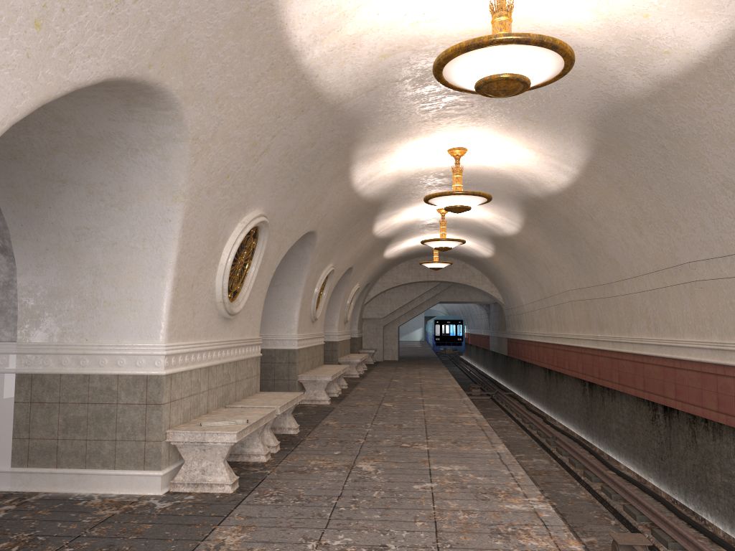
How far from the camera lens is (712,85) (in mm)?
5274

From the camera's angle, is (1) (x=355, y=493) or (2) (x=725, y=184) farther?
(2) (x=725, y=184)

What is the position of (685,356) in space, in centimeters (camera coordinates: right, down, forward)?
(411, 105, 823)

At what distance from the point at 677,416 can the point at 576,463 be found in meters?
2.56

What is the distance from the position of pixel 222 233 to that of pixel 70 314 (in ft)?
5.08

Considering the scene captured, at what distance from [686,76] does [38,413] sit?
6.16 meters

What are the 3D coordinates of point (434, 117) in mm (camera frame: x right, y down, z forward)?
(832, -1962, 7889)

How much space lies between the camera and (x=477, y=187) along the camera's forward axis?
11.9 meters

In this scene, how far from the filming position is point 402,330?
61275mm

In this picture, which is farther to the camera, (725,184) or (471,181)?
(471,181)

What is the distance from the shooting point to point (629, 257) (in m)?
9.57

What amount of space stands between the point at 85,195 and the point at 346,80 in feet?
8.25

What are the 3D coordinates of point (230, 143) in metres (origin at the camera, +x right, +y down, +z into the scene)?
(-1.14, -1.10, 5.27)

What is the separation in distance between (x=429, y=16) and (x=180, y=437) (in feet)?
13.3

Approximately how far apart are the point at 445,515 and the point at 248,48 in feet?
11.9

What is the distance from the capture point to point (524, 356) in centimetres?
2043

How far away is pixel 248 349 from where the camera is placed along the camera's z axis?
797 cm

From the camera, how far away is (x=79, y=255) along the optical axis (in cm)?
534

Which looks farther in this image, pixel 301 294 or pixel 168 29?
pixel 301 294

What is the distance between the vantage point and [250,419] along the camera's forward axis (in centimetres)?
598

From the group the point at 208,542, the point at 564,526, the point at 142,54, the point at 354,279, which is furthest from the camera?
the point at 354,279

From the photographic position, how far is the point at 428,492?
532cm

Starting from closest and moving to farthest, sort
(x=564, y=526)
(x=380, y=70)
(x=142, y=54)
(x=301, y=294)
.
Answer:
(x=142, y=54)
(x=564, y=526)
(x=380, y=70)
(x=301, y=294)
